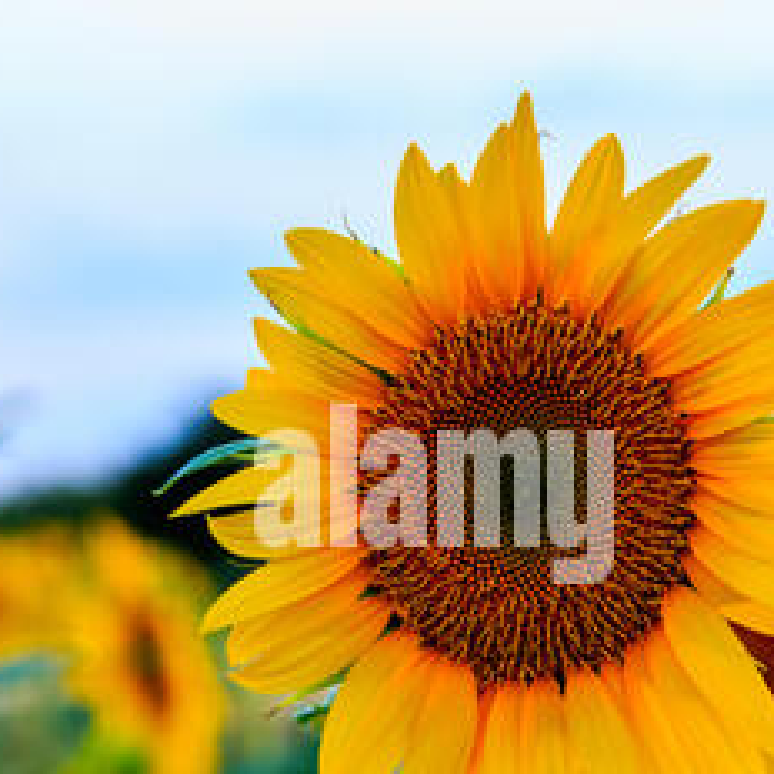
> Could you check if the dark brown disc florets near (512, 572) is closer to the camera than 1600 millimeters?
yes
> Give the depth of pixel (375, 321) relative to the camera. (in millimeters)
Estimated at 670 millimeters.
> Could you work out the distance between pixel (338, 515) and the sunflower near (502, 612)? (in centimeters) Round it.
Roughly 5 centimeters.
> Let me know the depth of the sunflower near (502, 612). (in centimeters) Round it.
The camera is 69 centimeters from the sunflower near (502, 612).
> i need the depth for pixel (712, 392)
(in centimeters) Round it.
I'd estimate 67 centimeters.
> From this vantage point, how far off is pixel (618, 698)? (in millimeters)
Maybe 687 millimeters.
